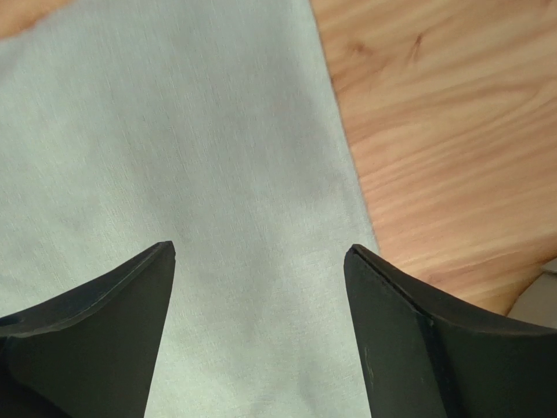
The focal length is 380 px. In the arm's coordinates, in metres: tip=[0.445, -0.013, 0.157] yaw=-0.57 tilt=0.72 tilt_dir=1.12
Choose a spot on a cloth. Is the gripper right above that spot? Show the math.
Cloth: pixel (130, 129)
Going straight down, the gripper lands at: (280, 198)
Gap right in the picture: about -0.118 m
Gap up in the picture: about 0.055 m
Picture right, in the arm's axes = (cos(yaw), sin(yaw)) = (cos(-0.57), sin(-0.57)) = (0.842, -0.540)
Picture up, in the arm's axes = (-sin(yaw), cos(yaw)) = (0.540, 0.842)
Move = gap right * picture right + gap up * picture up = -0.118 * (0.842, -0.540) + 0.055 * (0.540, 0.842) = (-0.070, 0.110) m
Target = tip + move = (0.445, -0.013) + (-0.070, 0.110) = (0.375, 0.097) m
Distance to move = sqrt((-0.070)^2 + 0.110^2) = 0.130 m
Lined up (within 0.02 m)? 0.130 >= 0.02, so no
